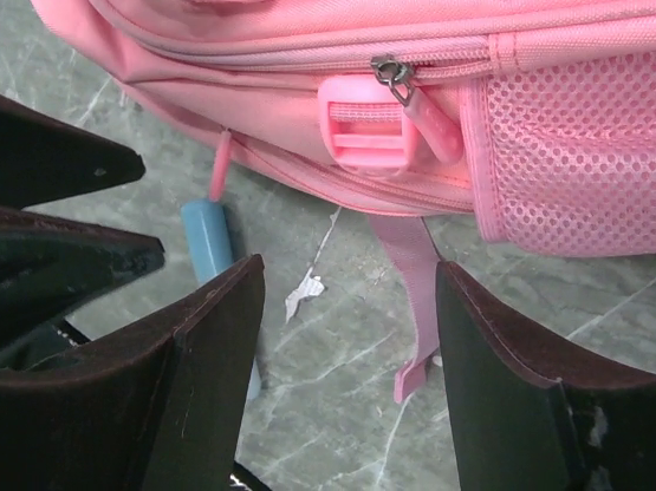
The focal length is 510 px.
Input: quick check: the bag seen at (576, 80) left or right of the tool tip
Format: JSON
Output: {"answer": "right"}
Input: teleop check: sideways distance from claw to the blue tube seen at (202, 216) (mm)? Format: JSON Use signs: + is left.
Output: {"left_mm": 87}
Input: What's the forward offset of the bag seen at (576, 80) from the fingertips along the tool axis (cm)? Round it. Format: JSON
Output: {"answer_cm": 4}
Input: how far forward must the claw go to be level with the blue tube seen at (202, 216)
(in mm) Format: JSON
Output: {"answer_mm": 97}
